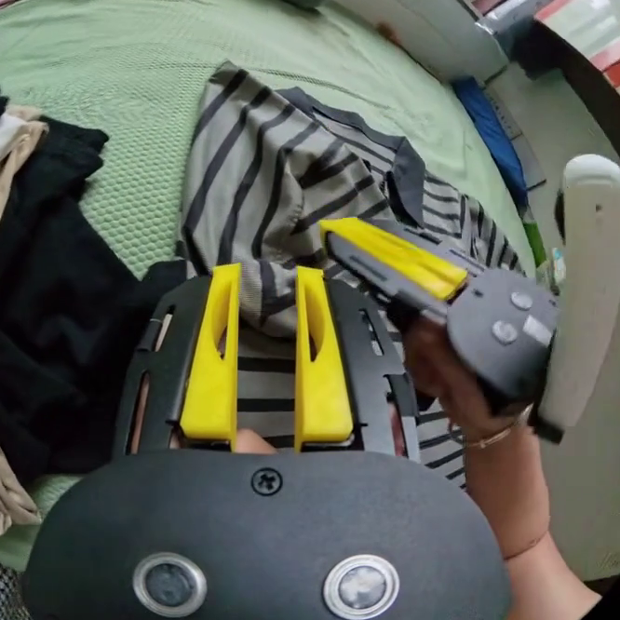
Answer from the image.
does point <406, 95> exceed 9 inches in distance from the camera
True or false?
true
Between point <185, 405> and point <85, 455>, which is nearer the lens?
point <185, 405>
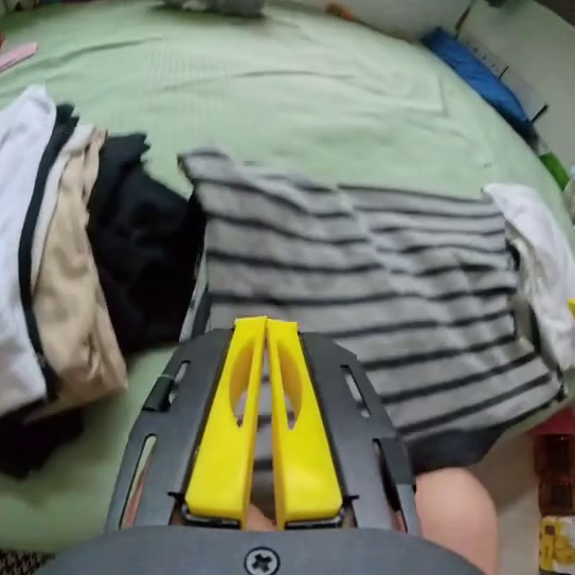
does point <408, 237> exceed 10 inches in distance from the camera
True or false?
true
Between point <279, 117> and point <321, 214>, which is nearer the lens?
point <321, 214>
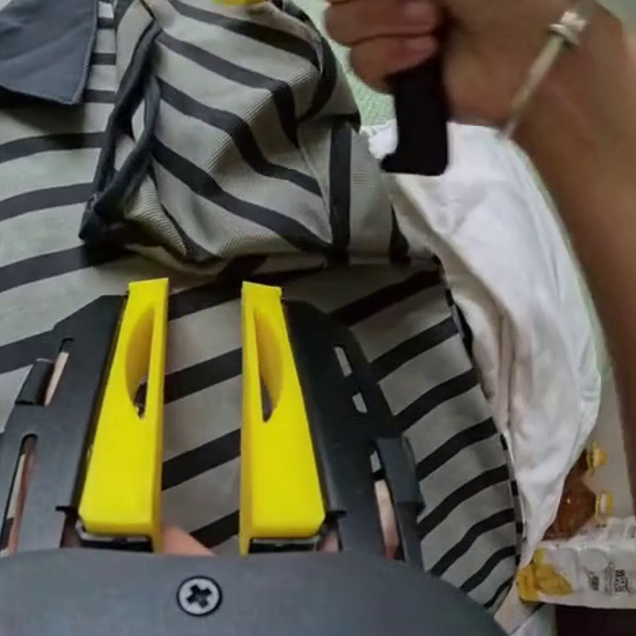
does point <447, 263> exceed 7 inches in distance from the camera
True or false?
true
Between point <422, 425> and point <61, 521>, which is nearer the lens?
point <61, 521>
